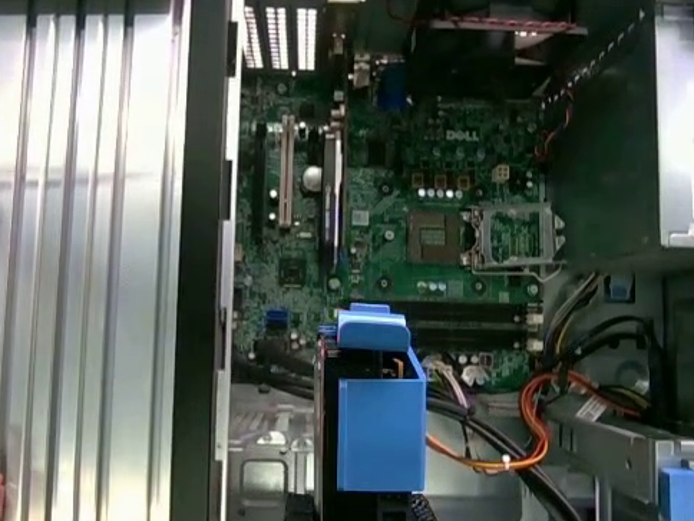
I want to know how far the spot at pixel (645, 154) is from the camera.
That's 33.5 centimeters.

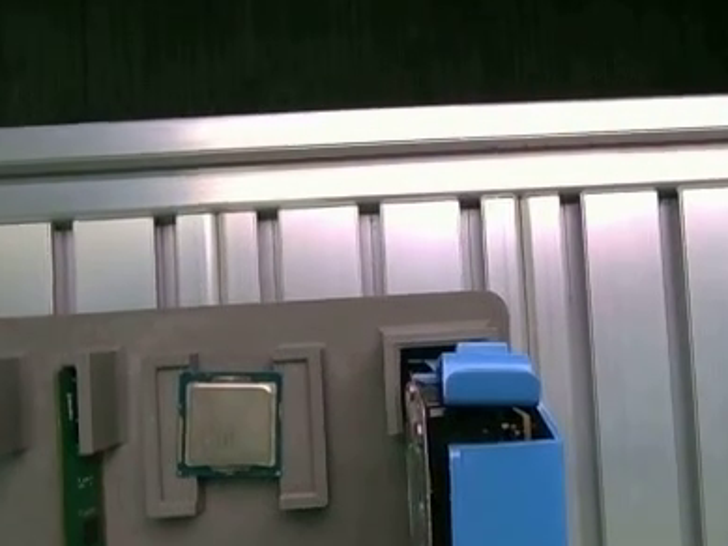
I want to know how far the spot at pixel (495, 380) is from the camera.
That's 12.4 centimeters.

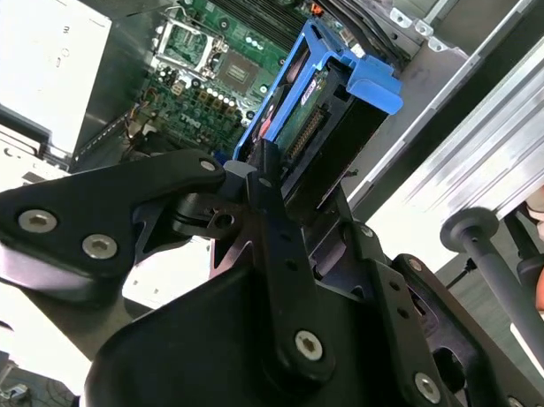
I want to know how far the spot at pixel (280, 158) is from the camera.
That's 14.1 centimeters.

